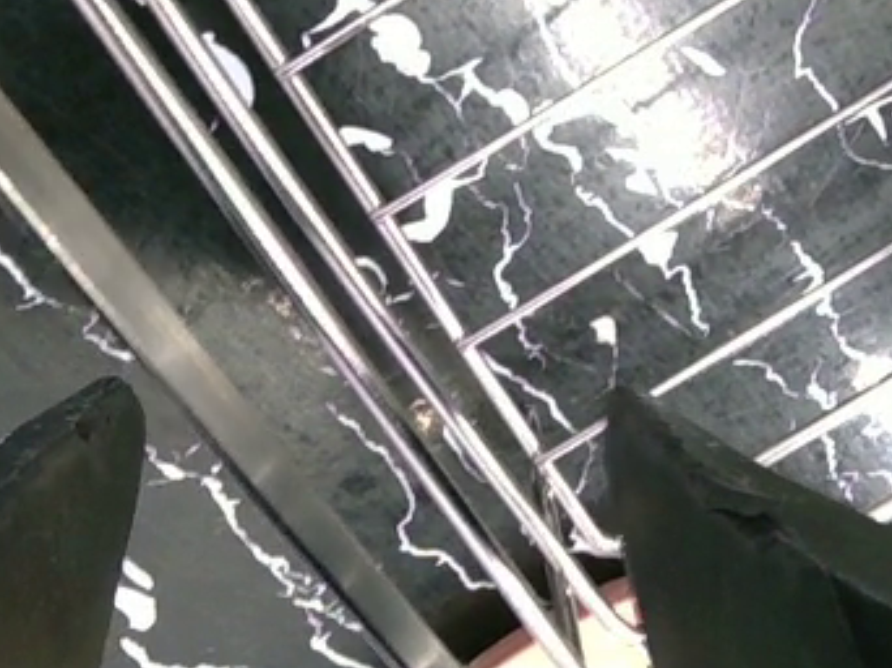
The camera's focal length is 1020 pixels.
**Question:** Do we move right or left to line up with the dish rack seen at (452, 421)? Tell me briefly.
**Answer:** Should be right.

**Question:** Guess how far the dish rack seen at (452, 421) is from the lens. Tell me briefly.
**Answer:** Looks like 20.7 cm.

